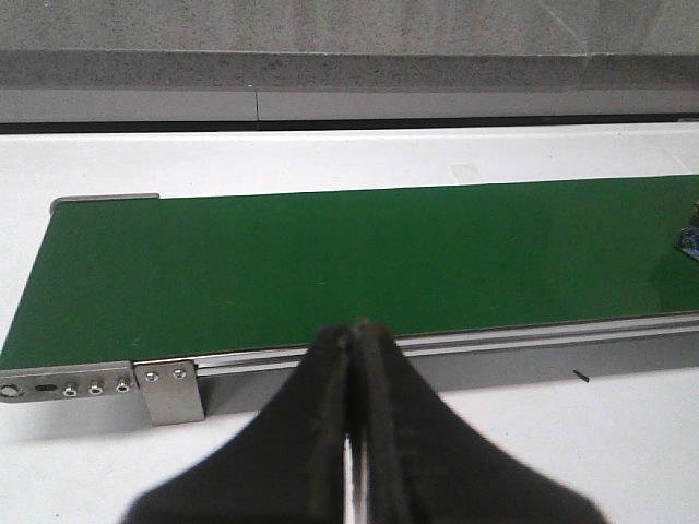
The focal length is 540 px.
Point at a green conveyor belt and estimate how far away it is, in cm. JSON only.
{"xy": [178, 277], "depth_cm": 36.7}
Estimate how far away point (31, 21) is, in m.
0.564
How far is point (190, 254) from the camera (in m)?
0.384
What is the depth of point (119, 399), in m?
0.375
